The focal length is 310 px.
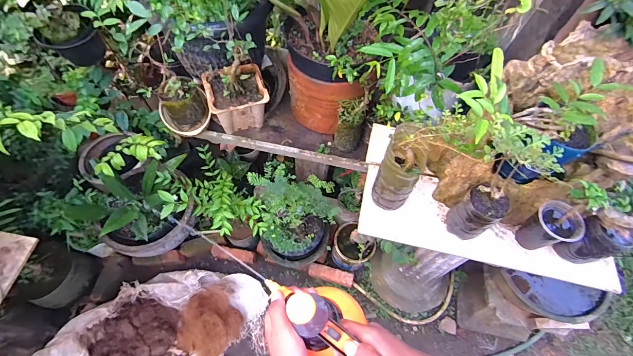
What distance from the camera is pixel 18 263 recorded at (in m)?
0.786

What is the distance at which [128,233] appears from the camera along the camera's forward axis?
1.198m

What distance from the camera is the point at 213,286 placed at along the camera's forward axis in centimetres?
136.8

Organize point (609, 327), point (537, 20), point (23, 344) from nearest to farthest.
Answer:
point (537, 20)
point (23, 344)
point (609, 327)

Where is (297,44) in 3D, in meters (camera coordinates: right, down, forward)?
(-0.061, -0.421, 0.990)

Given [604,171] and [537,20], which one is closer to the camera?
[604,171]

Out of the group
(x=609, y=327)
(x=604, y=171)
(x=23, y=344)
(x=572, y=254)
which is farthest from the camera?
(x=609, y=327)

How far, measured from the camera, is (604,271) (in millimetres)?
710

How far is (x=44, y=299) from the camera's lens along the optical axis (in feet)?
4.093

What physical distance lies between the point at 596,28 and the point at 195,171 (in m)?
1.256

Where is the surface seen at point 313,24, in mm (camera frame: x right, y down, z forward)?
(-11, -484, 994)

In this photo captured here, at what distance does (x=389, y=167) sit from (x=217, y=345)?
111.5cm

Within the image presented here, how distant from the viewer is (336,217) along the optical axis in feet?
4.851

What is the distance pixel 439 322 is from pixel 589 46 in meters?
1.176

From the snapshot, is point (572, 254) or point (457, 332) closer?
point (572, 254)

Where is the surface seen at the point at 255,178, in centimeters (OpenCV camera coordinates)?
(-21.7, 0.3, 112.0)

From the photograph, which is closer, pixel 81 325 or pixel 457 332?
pixel 81 325

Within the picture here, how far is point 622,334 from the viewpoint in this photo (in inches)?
52.41

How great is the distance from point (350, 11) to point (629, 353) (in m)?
1.736

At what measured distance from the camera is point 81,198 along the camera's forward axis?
1181mm

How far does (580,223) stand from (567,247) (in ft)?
0.248

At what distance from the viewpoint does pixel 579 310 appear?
98.9cm

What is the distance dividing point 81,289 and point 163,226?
0.496 metres
